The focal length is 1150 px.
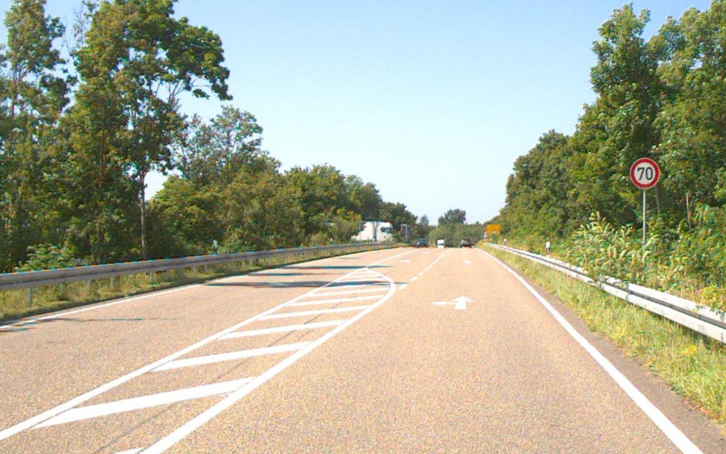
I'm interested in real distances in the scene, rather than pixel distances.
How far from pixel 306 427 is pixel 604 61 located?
34062 millimetres

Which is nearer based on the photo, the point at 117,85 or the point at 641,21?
the point at 641,21

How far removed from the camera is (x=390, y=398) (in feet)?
35.8

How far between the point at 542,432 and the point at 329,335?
9.11 m

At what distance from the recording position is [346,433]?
29.4ft

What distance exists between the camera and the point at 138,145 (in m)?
45.1

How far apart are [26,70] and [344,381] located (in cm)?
3925

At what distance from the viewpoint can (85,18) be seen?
4461 cm

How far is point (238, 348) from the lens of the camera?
16.1 metres

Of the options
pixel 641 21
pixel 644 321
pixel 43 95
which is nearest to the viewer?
pixel 644 321

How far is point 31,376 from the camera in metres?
13.1

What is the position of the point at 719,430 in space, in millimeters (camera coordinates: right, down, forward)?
(2850, 1551, 8947)

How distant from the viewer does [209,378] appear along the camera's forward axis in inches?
499

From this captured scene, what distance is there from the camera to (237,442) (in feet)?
28.6

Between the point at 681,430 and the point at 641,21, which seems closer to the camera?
the point at 681,430

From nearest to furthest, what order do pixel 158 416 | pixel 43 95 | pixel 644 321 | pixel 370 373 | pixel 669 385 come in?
pixel 158 416
pixel 669 385
pixel 370 373
pixel 644 321
pixel 43 95

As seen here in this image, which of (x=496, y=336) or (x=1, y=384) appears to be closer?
(x=1, y=384)

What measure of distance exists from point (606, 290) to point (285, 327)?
7149 millimetres

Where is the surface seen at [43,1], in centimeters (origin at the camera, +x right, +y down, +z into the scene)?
(-1302, -882, 4889)

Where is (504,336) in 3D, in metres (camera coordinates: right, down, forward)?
(2.19, 1.61, 17.69)

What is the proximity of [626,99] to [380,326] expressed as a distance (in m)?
23.9

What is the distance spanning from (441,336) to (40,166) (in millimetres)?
29224

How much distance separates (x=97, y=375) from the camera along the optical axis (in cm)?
1301
